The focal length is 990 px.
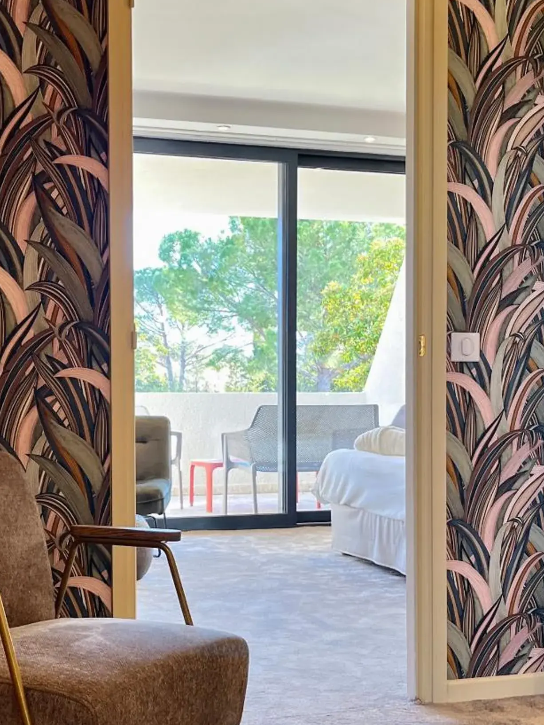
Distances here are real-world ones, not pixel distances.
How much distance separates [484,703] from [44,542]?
155 cm

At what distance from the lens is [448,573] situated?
10.5 ft

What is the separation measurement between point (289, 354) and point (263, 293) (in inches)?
19.0

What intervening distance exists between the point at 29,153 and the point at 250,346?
4.54 m

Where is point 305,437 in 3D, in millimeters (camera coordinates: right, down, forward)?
(241, 562, 7353)

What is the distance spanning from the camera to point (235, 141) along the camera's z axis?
7.07 meters

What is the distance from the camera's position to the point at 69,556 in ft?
8.36

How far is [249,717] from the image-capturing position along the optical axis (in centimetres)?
295

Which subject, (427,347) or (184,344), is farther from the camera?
(184,344)

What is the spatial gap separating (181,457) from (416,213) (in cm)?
427

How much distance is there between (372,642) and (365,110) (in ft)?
14.4

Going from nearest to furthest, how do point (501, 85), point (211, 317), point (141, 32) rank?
point (501, 85)
point (141, 32)
point (211, 317)

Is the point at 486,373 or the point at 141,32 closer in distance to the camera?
the point at 486,373

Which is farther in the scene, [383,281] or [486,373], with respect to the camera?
[383,281]

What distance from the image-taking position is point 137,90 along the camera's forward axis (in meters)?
6.59

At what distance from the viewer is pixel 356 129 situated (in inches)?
282

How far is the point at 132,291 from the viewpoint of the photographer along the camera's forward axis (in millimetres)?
2869

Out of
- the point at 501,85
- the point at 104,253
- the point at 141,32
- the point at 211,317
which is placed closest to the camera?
the point at 104,253

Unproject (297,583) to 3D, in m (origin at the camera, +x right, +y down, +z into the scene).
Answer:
(0.13, 1.14, 5.05)

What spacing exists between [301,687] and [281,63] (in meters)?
4.13

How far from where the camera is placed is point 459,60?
3.30 m

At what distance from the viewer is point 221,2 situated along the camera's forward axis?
5172 millimetres

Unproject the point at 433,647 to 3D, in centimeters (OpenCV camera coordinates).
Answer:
(51, 91, 317)
